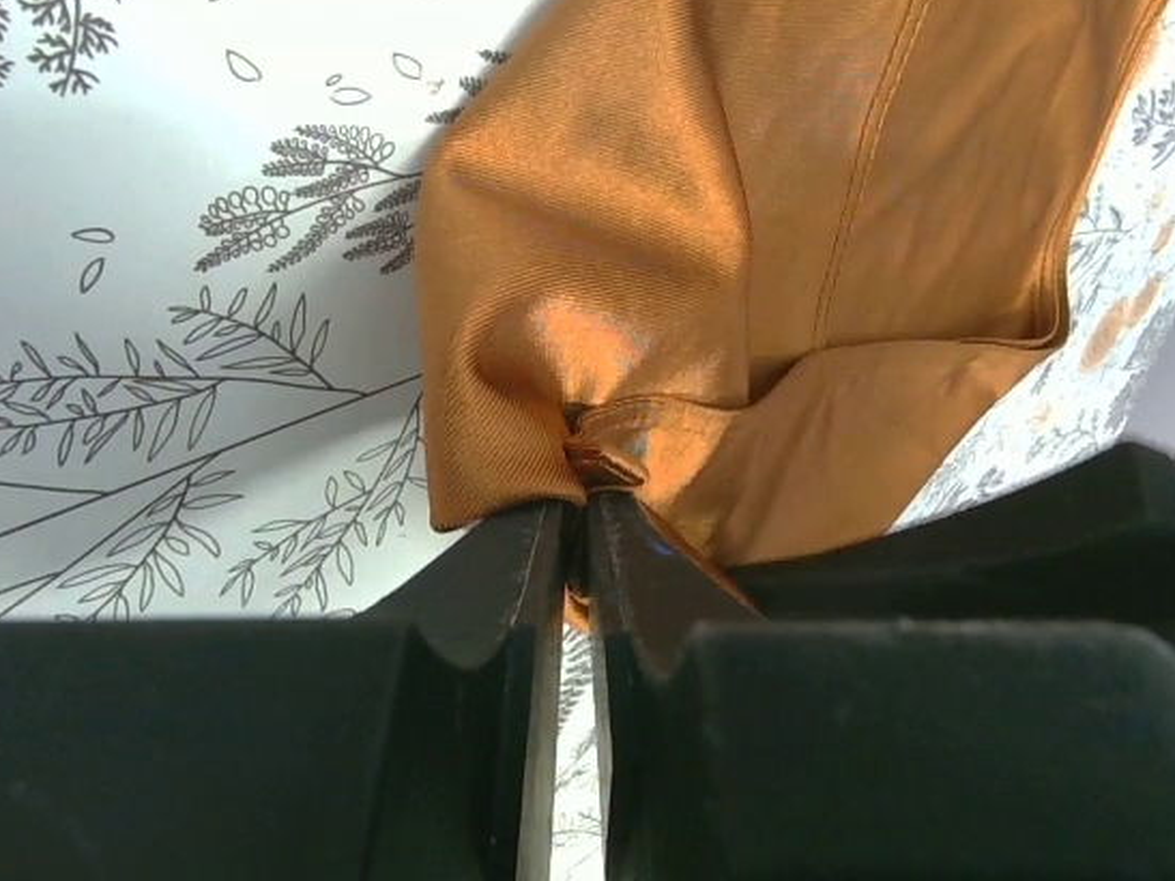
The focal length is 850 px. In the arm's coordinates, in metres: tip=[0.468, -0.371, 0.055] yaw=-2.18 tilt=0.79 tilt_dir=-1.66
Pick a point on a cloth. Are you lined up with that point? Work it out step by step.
Cloth: at (724, 289)
Spot straight below the gripper: (574, 474)
Gap right in the picture: about 0.047 m
Gap up in the picture: about 0.020 m
Picture right, in the arm's axes = (cos(yaw), sin(yaw)) = (cos(-2.18), sin(-2.18)) = (-0.572, -0.820)
Picture up, in the arm's axes = (-sin(yaw), cos(yaw)) = (0.820, -0.572)
Move = gap right * picture right + gap up * picture up = 0.047 * (-0.572, -0.820) + 0.020 * (0.820, -0.572) = (-0.010, -0.050) m
Target = tip + move = (0.468, -0.371) + (-0.010, -0.050) = (0.458, -0.421) m
Distance to move = sqrt((-0.010)^2 + (-0.050)^2) = 0.051 m
Lined up (within 0.02 m)? 0.051 >= 0.02, so no
